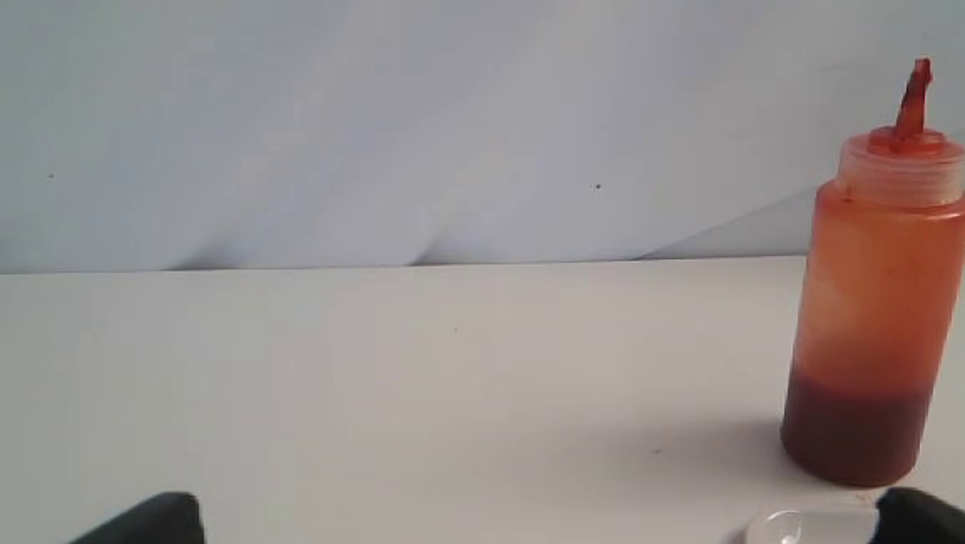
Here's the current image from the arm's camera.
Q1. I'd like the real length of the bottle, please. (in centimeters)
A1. 21.2 cm

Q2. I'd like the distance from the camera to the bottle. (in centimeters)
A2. 39.6 cm

